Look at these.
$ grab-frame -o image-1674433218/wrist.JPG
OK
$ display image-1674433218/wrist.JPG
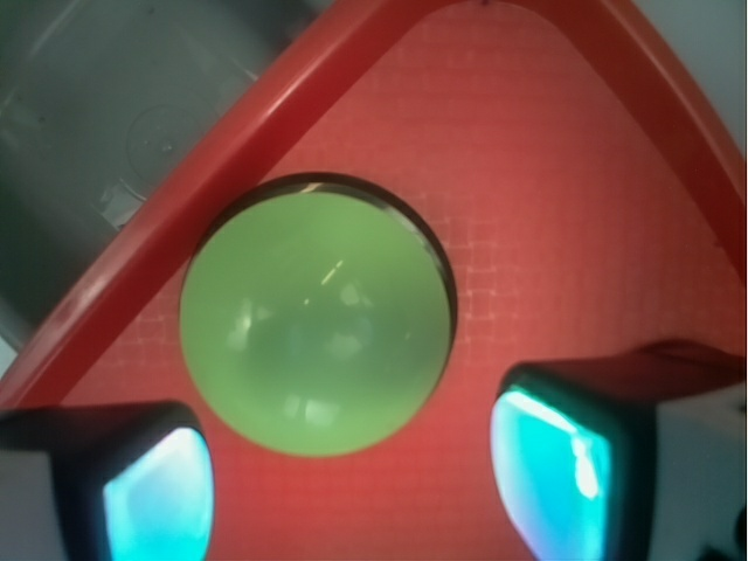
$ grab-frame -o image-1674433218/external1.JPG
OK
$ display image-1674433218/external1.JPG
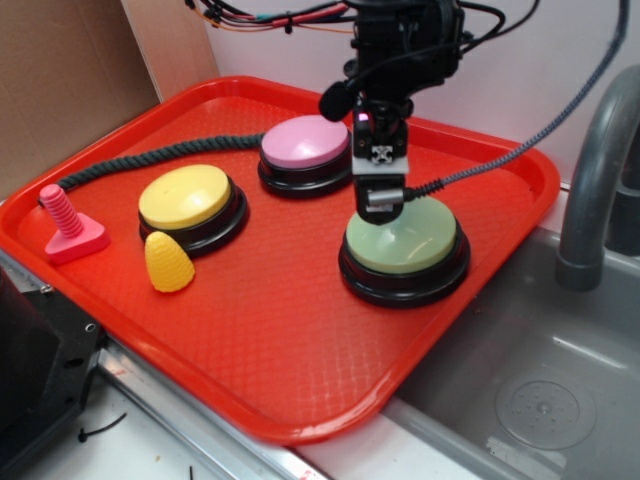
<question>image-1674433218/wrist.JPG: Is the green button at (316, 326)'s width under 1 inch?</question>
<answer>no</answer>
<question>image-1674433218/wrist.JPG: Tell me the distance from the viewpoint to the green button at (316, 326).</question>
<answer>3.8 inches</answer>
